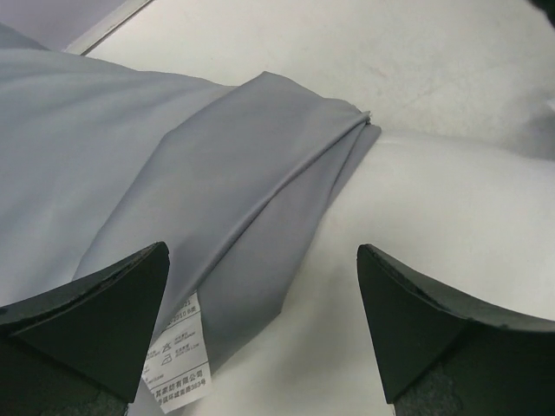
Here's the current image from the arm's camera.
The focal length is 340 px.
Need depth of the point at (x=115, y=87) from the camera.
About 230 mm from the camera.

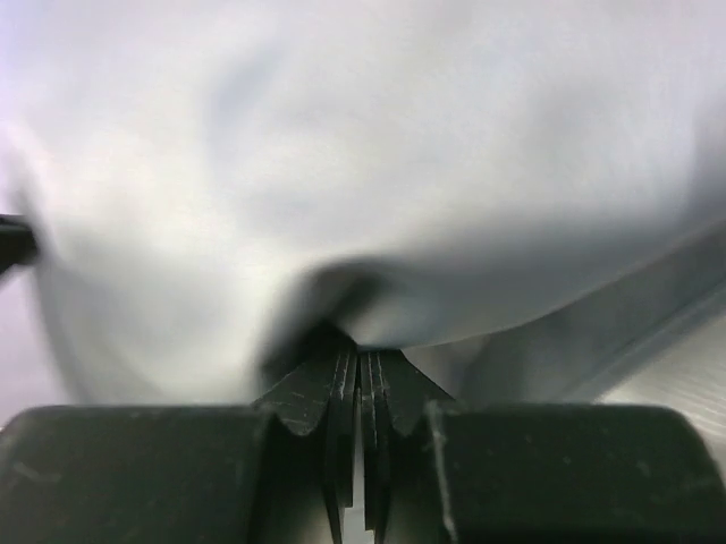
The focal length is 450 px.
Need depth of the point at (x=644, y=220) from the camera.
About 127 mm from the camera.

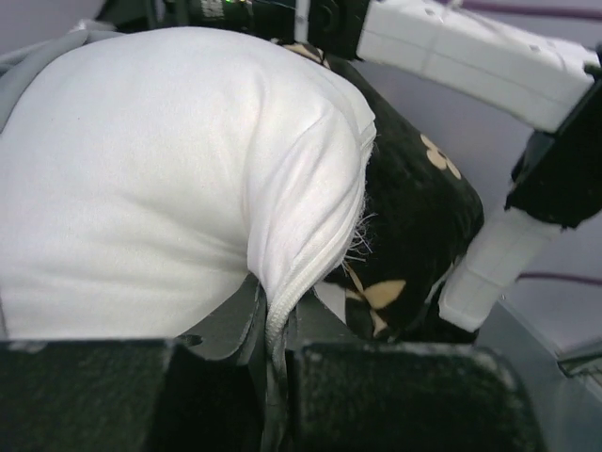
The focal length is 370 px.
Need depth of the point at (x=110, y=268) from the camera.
About 136 mm from the camera.

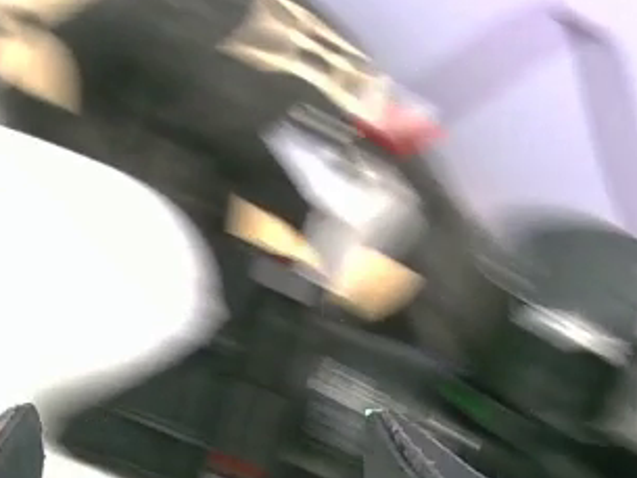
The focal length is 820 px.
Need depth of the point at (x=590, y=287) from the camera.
About 253 mm from the camera.

